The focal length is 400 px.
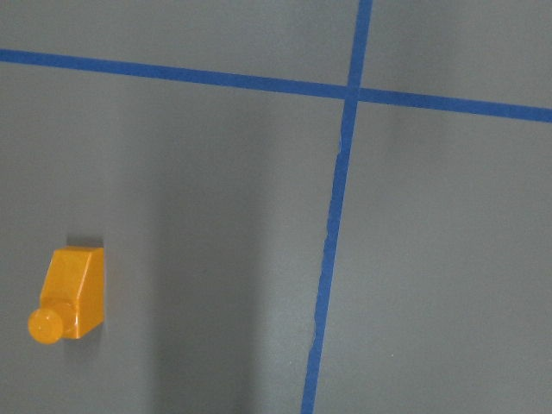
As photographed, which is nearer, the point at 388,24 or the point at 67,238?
the point at 388,24

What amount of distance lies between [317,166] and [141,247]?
0.514ft

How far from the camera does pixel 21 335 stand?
339 mm

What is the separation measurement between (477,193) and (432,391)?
16.2cm

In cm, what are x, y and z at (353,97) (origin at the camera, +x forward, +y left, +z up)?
(30.4, -5.8, 8.3)

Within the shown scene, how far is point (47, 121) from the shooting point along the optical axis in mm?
321

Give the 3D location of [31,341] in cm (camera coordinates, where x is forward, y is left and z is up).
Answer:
(33.9, 21.0, -11.6)

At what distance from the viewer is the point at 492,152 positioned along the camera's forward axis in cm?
30.1

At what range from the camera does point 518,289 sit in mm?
309

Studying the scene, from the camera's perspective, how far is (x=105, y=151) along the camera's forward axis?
1.050ft

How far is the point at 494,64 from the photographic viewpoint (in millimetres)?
295

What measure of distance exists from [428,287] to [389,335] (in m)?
0.049

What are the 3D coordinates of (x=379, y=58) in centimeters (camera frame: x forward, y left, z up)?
(30.0, -7.7, 11.1)

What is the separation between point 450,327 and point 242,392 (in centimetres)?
17.7

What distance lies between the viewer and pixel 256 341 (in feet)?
1.071

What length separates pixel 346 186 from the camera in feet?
1.018

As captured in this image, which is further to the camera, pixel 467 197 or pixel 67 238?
pixel 67 238

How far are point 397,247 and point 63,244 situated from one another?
0.271 m

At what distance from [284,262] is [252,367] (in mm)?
93

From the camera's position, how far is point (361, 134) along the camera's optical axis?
0.306m

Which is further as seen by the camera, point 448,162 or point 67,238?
point 67,238
